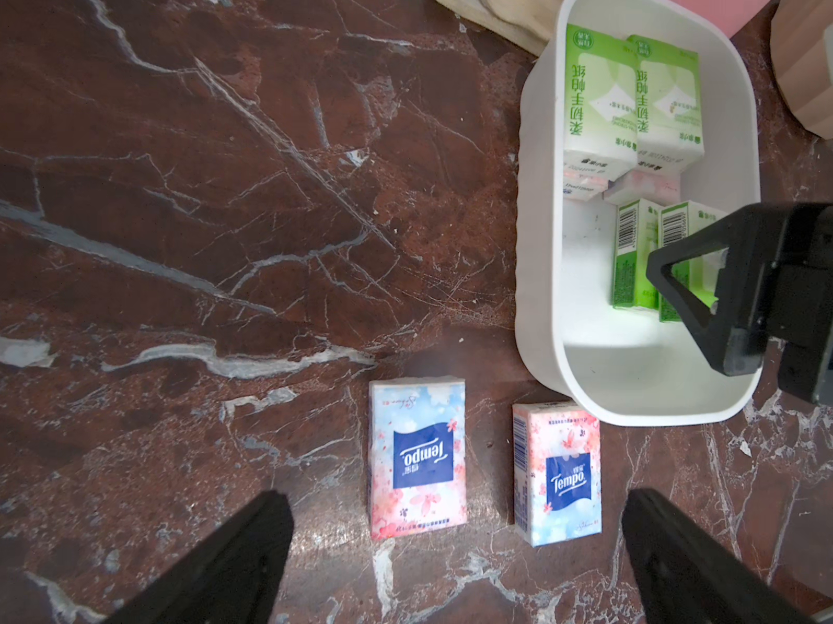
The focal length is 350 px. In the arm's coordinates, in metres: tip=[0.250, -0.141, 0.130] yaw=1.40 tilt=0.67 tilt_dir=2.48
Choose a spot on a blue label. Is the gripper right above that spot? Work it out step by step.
Blue label: pixel (425, 448)
Going straight down, the gripper lands at: (393, 434)
Gap right in the picture ≈ 0.017 m
Gap up in the picture ≈ -0.008 m
Picture right, in the arm's axes = (cos(yaw), sin(yaw)) = (cos(1.40), sin(1.40)) = (0.170, 0.985)
Picture up, in the arm's axes = (-sin(yaw), cos(yaw)) = (-0.985, 0.170)
Move = gap right × picture right + gap up × picture up = 0.017 × (0.170, 0.985) + (-0.008) × (-0.985, 0.170) = (0.011, 0.015) m
Target = tip + move = (0.250, -0.141) + (0.011, 0.015) = (0.261, -0.126) m
Distance to move = √(0.011² + 0.015²) = 0.019 m
Lined up (within 0.02 m)? 0.019 < 0.02, so yes
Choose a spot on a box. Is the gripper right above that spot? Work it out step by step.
Box: pixel (418, 407)
Going straight down, the gripper lands at: (393, 434)
Gap right in the picture ≈ 0.013 m
Gap up in the picture ≈ 0.012 m
Picture right, in the arm's axes = (cos(yaw), sin(yaw)) = (cos(1.40), sin(1.40)) = (0.170, 0.985)
Picture up, in the arm's axes = (-sin(yaw), cos(yaw)) = (-0.985, 0.170)
Move = gap right × picture right + gap up × picture up = 0.013 × (0.170, 0.985) + 0.012 × (-0.985, 0.170) = (-0.010, 0.015) m
Target = tip + move = (0.250, -0.141) + (-0.010, 0.015) = (0.240, -0.126) m
Distance to move = √((-0.010)² + 0.015²) = 0.018 m
Lined up (within 0.02 m)? 0.018 < 0.02, so yes
